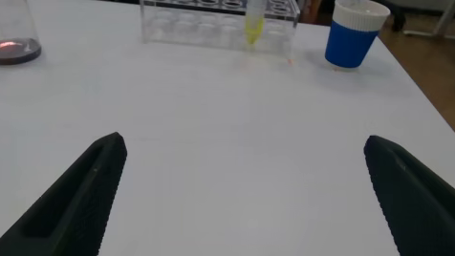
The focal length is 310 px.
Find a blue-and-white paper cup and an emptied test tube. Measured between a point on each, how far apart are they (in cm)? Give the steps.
Blue-and-white paper cup: at (359, 14), depth ≈ 42.4 cm
Emptied test tube: at (257, 2), depth ≈ 45.2 cm
Offset across the image ≈ 14.1 cm
Depth offset = 45.2 - 42.4 = 2.8 cm
Distance = sqrt(offset across the image^2 + depth offset^2) = sqrt(14.1^2 + 2.8^2) = 14.4 cm
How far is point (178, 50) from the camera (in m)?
0.492
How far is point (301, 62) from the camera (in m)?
0.500
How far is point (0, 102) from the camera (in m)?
0.356
